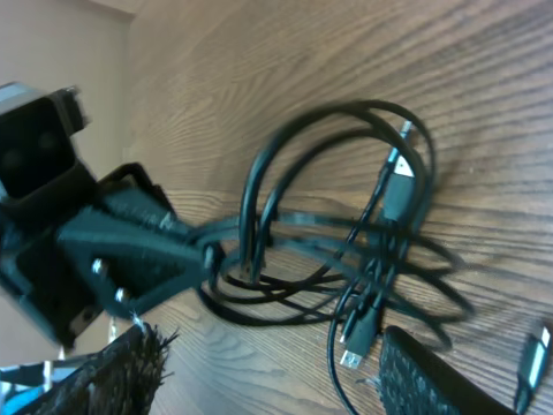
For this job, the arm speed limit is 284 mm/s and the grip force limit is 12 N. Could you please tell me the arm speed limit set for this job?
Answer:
284 mm/s
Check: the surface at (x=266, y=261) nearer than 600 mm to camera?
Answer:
Yes.
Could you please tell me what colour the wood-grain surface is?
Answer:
The wood-grain surface is brown.
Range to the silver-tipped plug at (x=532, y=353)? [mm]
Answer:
179 mm.
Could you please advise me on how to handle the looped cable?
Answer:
Grip the bundle gently, avoiding sharp bends.
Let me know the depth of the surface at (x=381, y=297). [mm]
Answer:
247 mm.
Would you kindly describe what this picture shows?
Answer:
A dark gripper is at a looped black cable above a wood-grain surface, with cable plugs lying nearby.
